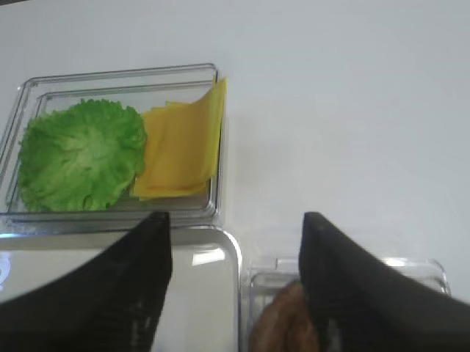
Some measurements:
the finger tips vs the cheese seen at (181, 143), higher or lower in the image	lower
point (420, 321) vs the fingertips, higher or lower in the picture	lower
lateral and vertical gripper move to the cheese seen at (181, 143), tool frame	5cm to the left and 3cm down
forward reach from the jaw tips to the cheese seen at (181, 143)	20cm
